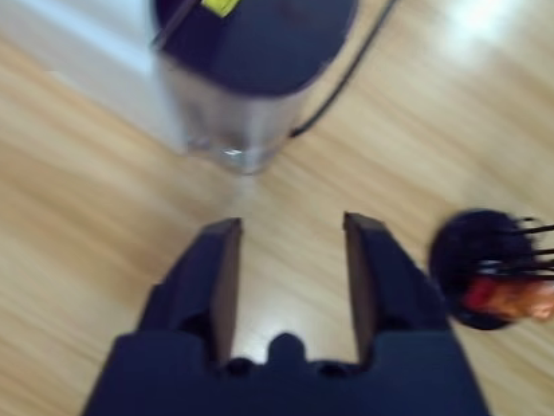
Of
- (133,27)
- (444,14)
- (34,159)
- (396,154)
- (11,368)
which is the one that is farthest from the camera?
(444,14)

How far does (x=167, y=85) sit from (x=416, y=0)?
0.972 ft

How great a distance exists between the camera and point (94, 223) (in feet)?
1.07

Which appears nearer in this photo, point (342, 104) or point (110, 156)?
point (110, 156)

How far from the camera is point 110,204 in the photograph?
1.085ft

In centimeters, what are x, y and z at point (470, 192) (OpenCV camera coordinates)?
(18.3, -1.4, 37.5)

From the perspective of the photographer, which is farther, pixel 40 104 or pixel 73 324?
pixel 40 104

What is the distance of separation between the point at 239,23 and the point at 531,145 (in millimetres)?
335

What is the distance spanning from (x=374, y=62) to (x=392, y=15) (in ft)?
0.17

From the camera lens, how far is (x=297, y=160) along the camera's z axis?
0.36 metres

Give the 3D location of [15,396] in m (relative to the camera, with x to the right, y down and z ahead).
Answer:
(-0.201, 0.145, 0.297)

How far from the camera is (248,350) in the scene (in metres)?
0.33

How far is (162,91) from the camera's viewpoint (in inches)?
8.85

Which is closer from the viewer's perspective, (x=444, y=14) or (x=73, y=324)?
(x=73, y=324)

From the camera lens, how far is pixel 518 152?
0.39 metres

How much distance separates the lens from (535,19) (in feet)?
1.36

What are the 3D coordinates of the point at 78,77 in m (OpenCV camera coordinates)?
(-0.144, -0.094, 0.300)

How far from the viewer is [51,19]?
0.21 metres

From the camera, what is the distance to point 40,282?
31.4 centimetres

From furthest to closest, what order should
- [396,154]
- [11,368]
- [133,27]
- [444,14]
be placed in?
[444,14], [396,154], [11,368], [133,27]

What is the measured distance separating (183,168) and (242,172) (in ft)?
0.16

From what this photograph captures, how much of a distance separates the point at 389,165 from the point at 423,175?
34 mm

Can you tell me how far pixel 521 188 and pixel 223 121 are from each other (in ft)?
1.01
